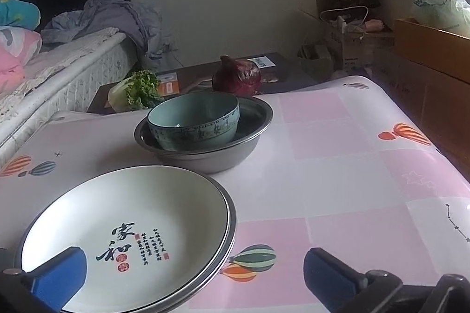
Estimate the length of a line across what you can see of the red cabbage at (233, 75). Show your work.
True size ≈ 9.4 cm
Edges: (215, 72), (261, 81)
Apparent size = √((261 − 215)² + (81 − 72)²) = 47 px
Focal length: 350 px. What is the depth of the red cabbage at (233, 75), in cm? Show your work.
Distance from the camera = focal length × true size ÷ apparent size = 350 × 9.4 ÷ 47 = 70.0 cm
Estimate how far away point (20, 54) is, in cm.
107.6
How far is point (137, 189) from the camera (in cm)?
36.1
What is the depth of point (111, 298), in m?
0.26
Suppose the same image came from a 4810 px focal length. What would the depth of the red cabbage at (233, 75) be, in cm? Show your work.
Distance from the camera = focal length × true size ÷ apparent size = 4810 × 9.4 ÷ 47 = 962.0 cm
